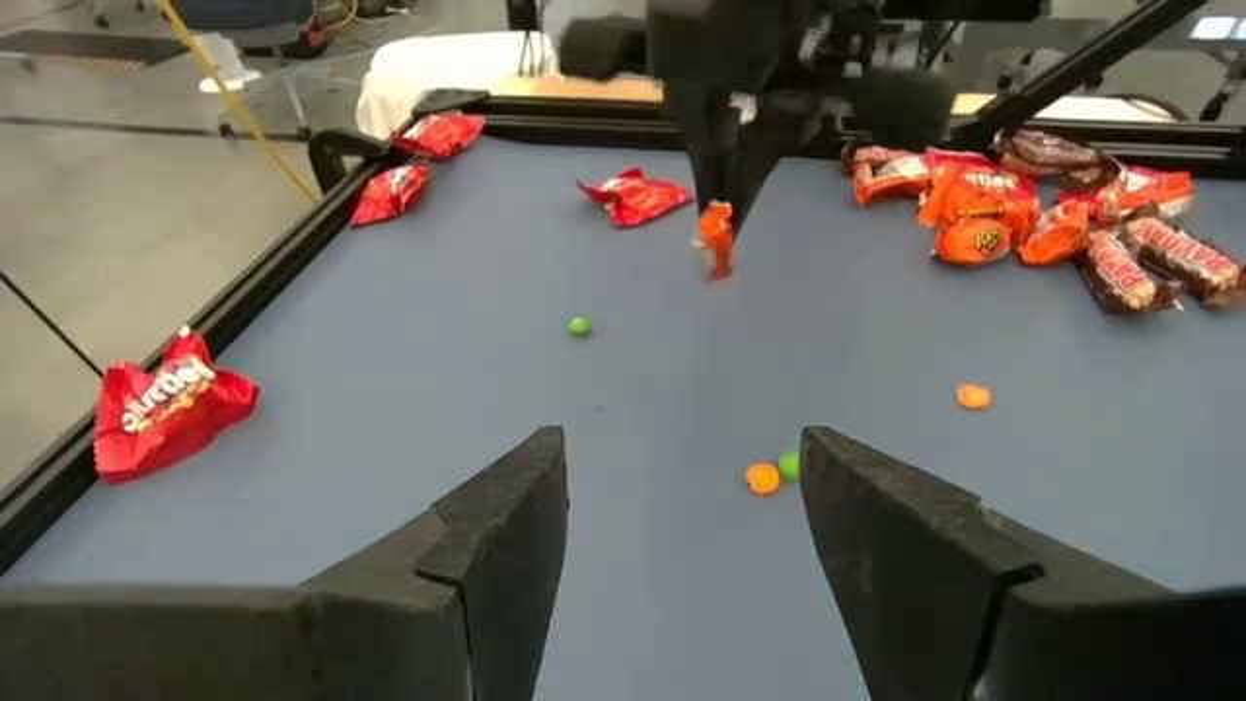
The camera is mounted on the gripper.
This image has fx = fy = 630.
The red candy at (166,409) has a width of 4.8 cm.
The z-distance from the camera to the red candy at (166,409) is 32.5 cm.
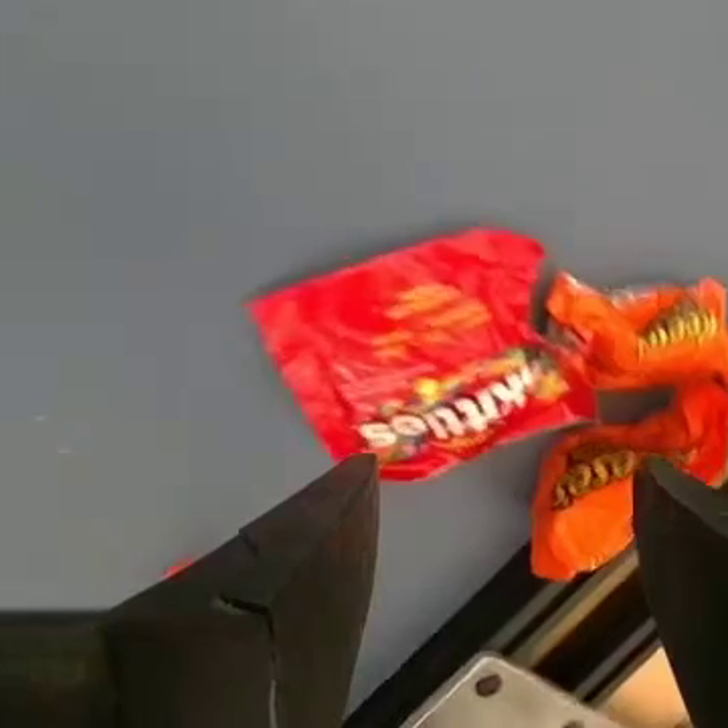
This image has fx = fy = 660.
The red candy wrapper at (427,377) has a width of 6.5 cm.
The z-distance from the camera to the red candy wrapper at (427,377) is 17.3 cm.
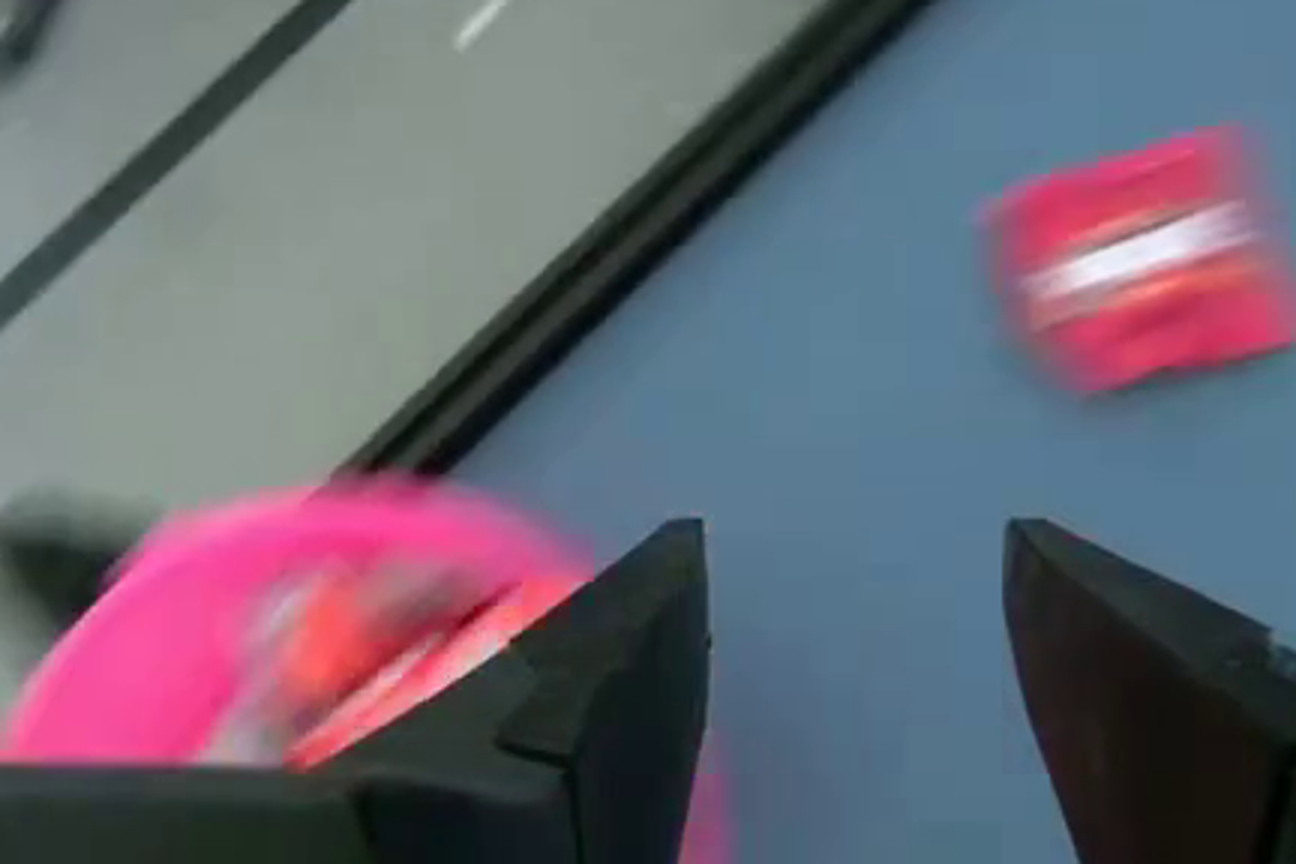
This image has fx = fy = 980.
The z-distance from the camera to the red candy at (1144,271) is 29.3 cm.
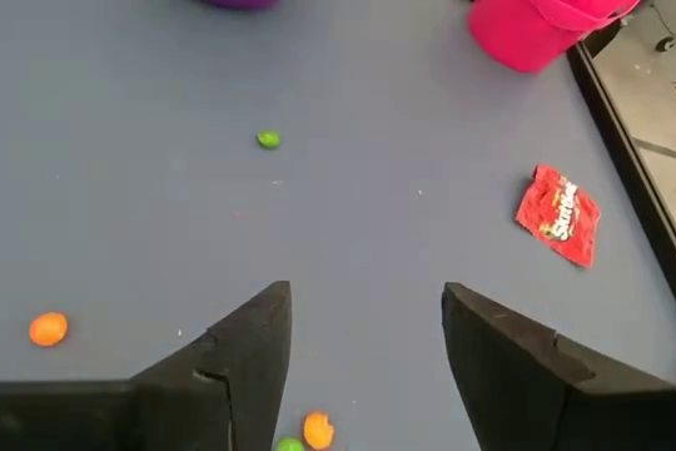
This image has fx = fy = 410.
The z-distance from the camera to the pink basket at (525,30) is 41.7 cm.
